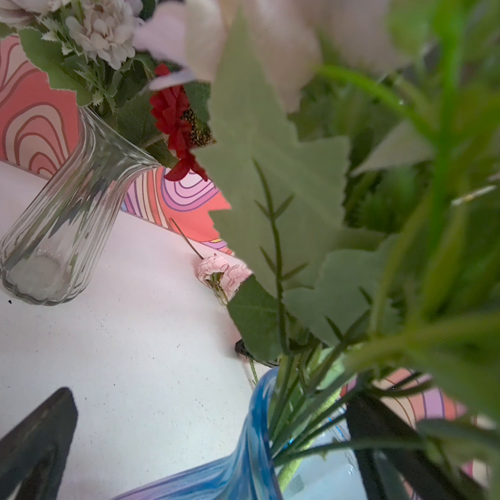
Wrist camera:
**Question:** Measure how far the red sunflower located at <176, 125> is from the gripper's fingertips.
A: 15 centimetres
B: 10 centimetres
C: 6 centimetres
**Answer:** A

